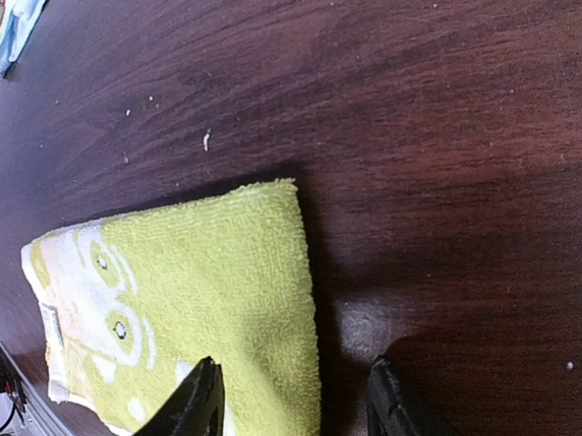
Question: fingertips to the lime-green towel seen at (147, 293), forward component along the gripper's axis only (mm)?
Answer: approximately 40 mm

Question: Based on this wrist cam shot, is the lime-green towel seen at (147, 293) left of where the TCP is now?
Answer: yes

